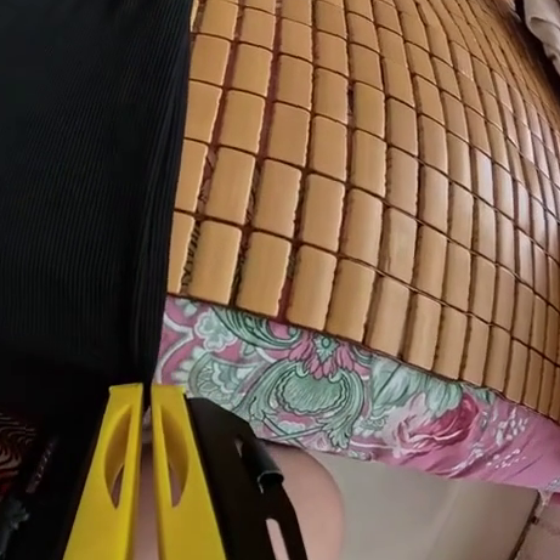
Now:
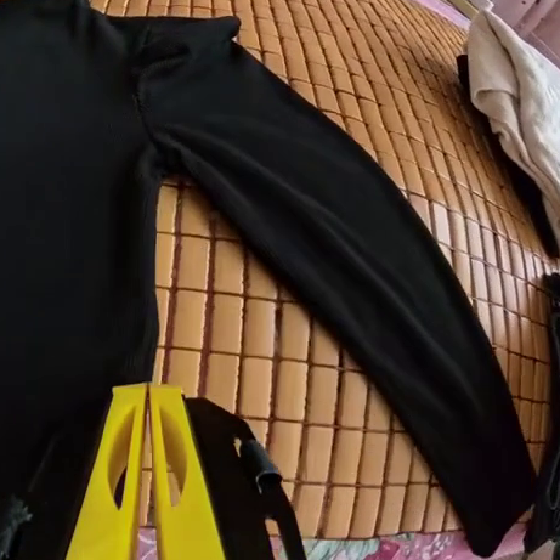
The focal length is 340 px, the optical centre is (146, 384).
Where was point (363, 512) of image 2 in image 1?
[449, 339]
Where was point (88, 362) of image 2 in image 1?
[126, 91]
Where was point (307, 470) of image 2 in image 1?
[390, 260]
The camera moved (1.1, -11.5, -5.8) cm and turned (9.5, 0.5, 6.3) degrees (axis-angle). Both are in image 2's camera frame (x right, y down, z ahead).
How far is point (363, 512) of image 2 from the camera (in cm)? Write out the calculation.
In image 1: (449, 339)
Lens distortion: too large to triangulate
Estimated depth: about 21.5 cm
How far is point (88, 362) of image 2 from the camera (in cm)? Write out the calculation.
In image 1: (126, 91)
Lens distortion: too large to triangulate
Estimated depth: about 22.5 cm
